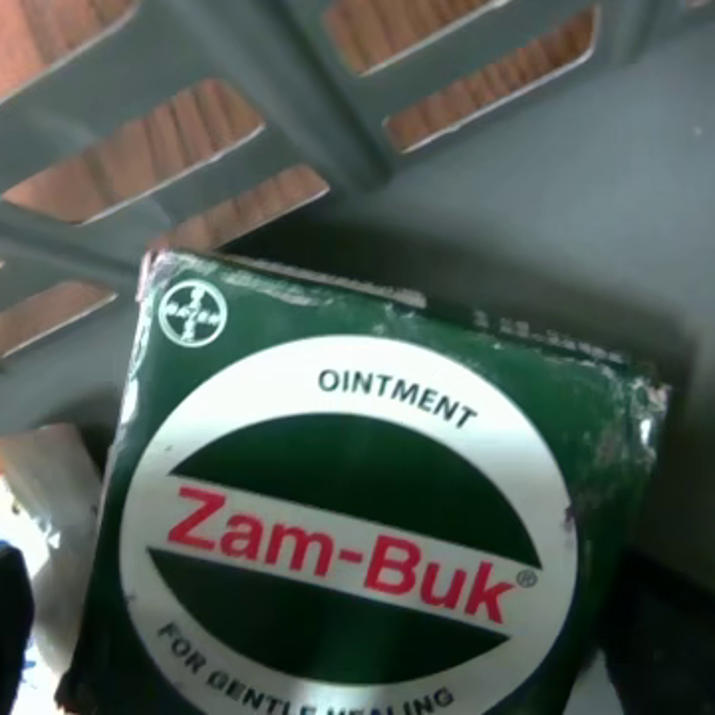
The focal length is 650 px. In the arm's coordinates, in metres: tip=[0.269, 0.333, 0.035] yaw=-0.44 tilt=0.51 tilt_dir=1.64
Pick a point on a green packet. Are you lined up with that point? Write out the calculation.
Green packet: pixel (386, 453)
Spot straight below the gripper: (302, 586)
Gap right in the image: about 0.015 m
Gap up in the image: about 0.022 m
Image right, in the arm's axes = (cos(yaw), sin(yaw)) = (cos(-0.44), sin(-0.44)) = (0.905, -0.426)
Image up, in the arm's axes = (-sin(yaw), cos(yaw)) = (0.426, 0.905)
Move = gap right * image right + gap up * image up = 0.015 * (0.905, -0.426) + 0.022 * (0.426, 0.905) = (0.023, 0.014) m
Goal = tip + move = (0.269, 0.333) + (0.023, 0.014) = (0.292, 0.347) m
Distance to move = sqrt(0.023^2 + 0.014^2) = 0.027 m
Lined up (within 0.02 m)? 0.027 >= 0.02, so no
